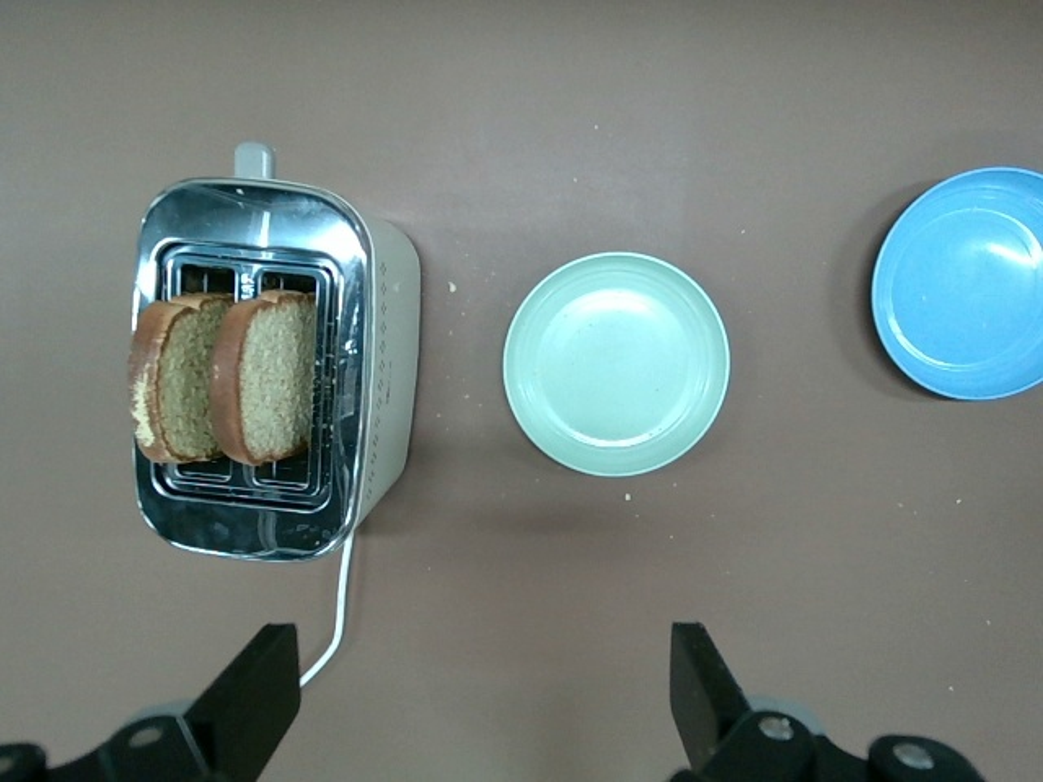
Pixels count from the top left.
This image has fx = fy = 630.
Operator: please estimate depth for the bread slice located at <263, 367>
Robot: About 14.8 inches.
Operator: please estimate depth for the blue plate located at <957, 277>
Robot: About 21.8 inches.
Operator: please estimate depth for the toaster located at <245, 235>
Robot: About 15.3 inches.
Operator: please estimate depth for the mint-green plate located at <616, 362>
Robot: About 22.5 inches.
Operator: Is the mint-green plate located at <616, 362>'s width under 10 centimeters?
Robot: No.
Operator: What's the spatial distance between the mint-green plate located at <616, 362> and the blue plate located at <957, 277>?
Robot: About 12.2 inches.
